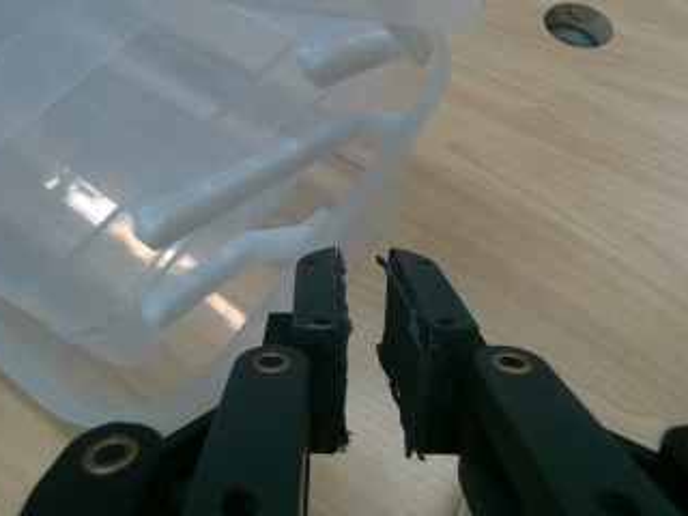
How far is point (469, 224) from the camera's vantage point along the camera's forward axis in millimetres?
267

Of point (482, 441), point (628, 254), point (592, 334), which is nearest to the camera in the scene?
point (482, 441)

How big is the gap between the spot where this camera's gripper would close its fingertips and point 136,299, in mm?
163

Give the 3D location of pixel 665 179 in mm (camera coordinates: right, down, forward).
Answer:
(193, -47, 289)

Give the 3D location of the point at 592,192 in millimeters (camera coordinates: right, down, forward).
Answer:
(146, -39, 282)

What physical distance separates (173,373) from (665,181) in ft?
0.987

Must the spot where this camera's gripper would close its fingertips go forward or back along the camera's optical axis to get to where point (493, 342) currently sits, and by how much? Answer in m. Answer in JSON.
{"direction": "forward", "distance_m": 0.123}

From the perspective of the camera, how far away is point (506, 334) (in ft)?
0.782

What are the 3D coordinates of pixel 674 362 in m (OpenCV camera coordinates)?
(0.162, 0.051, 0.237)

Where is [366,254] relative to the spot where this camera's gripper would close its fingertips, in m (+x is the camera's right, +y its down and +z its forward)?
(0.008, -0.008, 0.140)

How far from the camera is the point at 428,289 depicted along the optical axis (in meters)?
0.090

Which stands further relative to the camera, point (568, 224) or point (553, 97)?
point (553, 97)

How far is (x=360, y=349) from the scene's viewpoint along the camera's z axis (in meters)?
0.230

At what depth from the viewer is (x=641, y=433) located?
8.66 inches

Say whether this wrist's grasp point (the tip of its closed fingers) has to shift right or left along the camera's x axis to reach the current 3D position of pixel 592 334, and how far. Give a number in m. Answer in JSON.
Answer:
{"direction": "right", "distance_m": 0.122}

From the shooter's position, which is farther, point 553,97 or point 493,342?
point 553,97

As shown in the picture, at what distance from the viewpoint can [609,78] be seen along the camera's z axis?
32.6 centimetres

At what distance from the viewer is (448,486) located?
0.204 m

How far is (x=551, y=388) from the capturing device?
6.6 centimetres

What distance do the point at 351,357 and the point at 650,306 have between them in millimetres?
159

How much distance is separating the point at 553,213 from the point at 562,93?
0.099 m

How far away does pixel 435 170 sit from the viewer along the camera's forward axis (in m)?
0.283

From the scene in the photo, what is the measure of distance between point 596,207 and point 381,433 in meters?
0.180

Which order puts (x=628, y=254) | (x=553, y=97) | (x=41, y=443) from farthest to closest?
(x=553, y=97) > (x=628, y=254) > (x=41, y=443)

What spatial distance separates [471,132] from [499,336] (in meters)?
0.133

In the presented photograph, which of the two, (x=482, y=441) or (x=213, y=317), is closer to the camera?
(x=482, y=441)

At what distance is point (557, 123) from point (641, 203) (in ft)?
0.230
